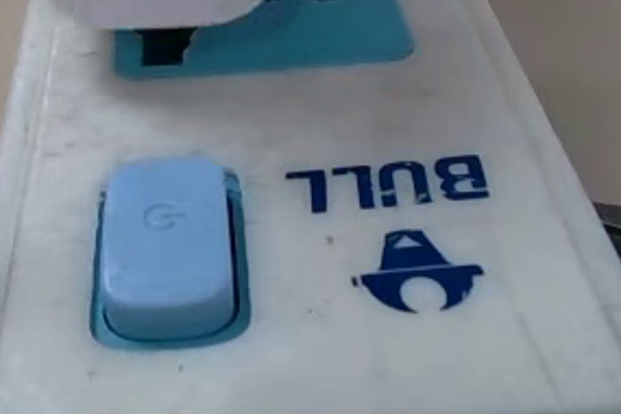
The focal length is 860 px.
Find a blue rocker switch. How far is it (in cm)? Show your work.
Location: (166, 284)
Endpoints: (99, 249), (232, 249)
Span in the image = 232 - 99 = 133 px
Physical span ≈ 1.1 cm
Depth = focal length · physical span / span in the image = 860 · 1.1 / 133 = 7.1 cm
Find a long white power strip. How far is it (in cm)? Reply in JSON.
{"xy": [443, 347], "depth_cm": 6.4}
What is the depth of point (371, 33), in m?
0.09
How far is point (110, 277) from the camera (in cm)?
6.7
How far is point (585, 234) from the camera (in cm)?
7.0
